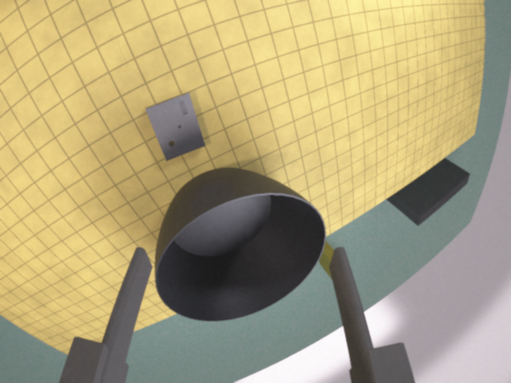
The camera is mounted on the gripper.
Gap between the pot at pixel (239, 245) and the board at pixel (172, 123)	0.038 m
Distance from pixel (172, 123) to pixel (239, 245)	0.271 m
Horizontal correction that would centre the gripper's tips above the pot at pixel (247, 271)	0.181 m
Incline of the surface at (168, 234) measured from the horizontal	84°
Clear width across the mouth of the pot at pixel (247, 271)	0.247 m
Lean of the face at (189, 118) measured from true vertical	89°
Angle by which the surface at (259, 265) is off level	73°
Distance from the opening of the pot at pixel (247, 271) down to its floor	0.125 m
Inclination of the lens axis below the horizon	50°
